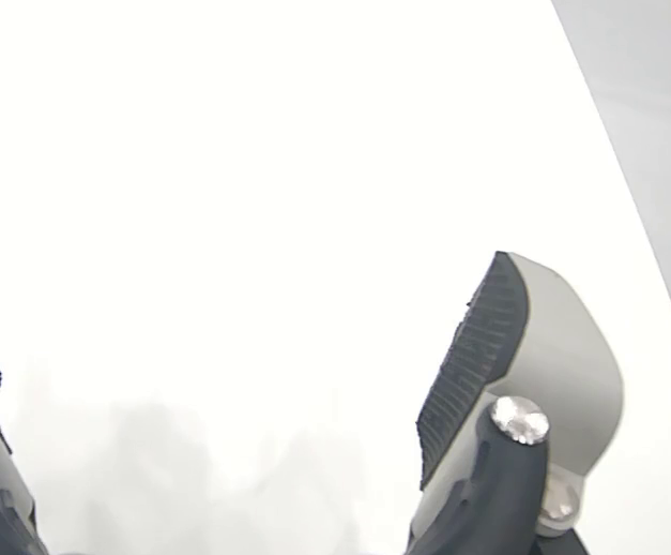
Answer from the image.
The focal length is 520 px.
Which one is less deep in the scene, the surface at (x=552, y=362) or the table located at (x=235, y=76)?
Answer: the surface at (x=552, y=362)
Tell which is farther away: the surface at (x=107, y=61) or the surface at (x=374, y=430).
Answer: the surface at (x=107, y=61)
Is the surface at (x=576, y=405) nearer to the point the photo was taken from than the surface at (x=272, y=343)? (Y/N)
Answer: Y
